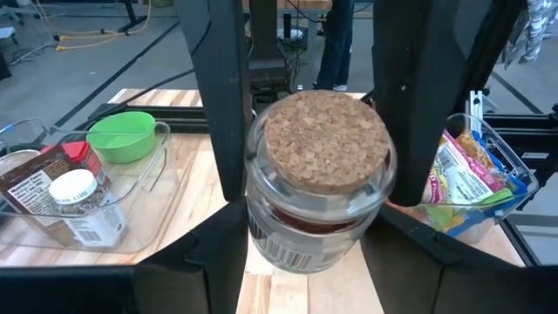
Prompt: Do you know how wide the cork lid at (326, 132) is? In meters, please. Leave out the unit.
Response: 0.028

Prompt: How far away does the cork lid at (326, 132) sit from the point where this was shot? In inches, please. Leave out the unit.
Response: 2.7

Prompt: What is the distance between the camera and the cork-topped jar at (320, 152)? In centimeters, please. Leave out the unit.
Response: 6.4

